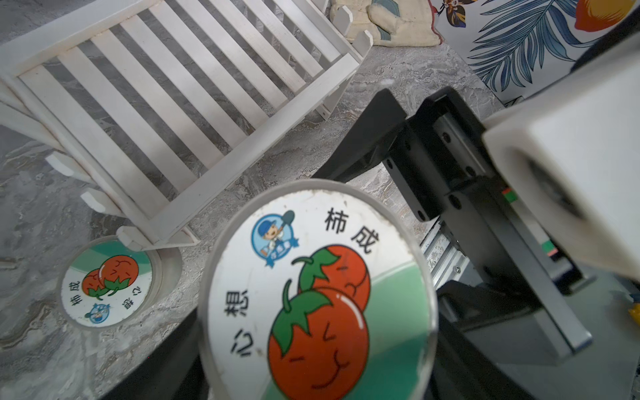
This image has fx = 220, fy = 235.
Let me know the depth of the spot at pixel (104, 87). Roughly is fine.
Approx. 21 cm
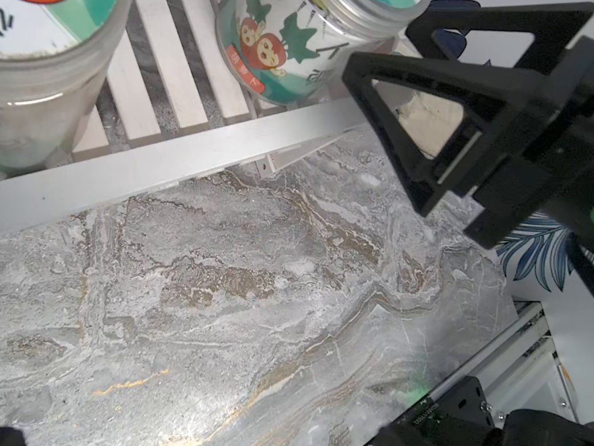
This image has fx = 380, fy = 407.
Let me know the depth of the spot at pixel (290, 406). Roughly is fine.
Approx. 37 cm
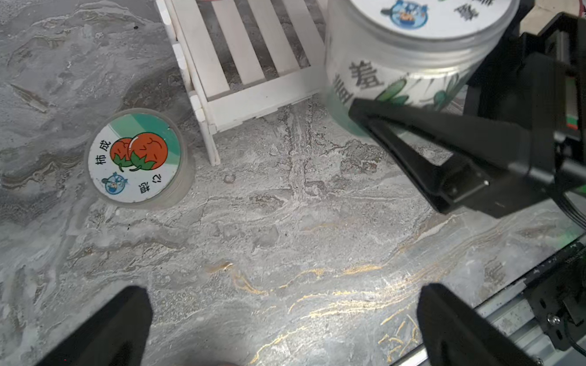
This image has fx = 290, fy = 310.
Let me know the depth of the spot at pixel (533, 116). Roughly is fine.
Approx. 14 cm
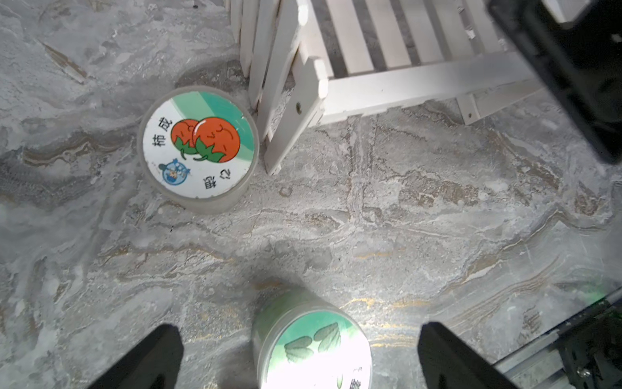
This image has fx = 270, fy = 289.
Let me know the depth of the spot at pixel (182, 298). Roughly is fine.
Approx. 24 cm
